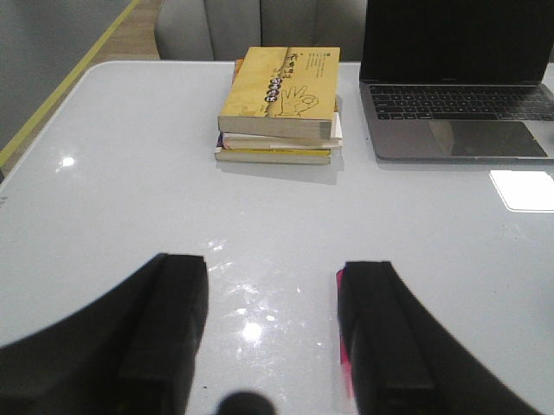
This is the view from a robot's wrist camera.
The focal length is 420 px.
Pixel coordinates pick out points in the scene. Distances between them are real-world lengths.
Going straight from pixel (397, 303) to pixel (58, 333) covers 6.7 cm.
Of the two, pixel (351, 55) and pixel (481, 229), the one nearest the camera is pixel (481, 229).
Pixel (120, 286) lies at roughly 9.3 cm from the camera.
